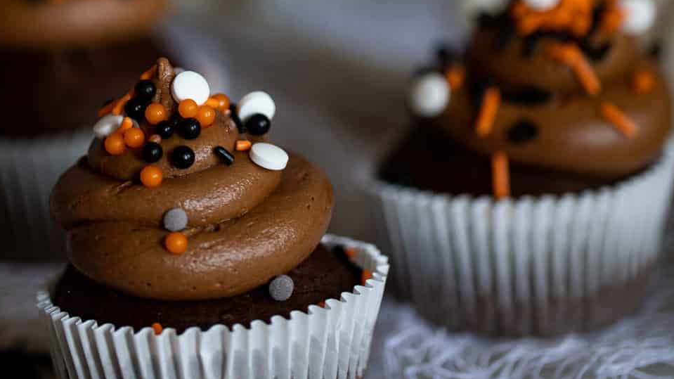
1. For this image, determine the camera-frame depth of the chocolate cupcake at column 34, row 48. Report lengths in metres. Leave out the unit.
0.494
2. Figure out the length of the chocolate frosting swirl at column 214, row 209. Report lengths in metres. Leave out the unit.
0.050
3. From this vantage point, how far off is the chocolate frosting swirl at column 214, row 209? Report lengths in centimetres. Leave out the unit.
37.2
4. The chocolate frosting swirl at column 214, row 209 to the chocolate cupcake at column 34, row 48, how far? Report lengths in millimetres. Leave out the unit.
133
